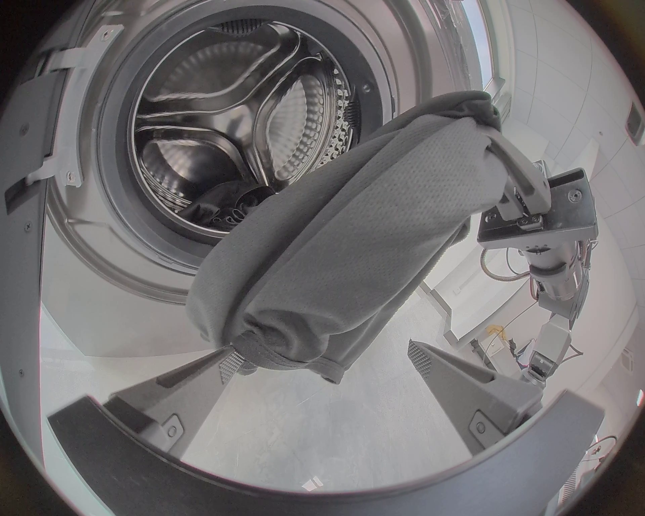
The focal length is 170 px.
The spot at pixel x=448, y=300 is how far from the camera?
I'd estimate 2.021 m.
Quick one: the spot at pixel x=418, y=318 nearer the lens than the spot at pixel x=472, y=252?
Yes
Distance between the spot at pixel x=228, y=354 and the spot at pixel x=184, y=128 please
The distance is about 0.434 m.
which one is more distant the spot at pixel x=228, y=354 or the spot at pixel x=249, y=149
The spot at pixel x=249, y=149 sits farther back.
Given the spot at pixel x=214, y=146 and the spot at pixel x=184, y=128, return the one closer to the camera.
Pretty sure it's the spot at pixel x=184, y=128.
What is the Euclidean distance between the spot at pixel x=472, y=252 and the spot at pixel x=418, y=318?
That's roughly 1.336 m.
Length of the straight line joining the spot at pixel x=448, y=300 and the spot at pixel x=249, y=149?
~2.670 m
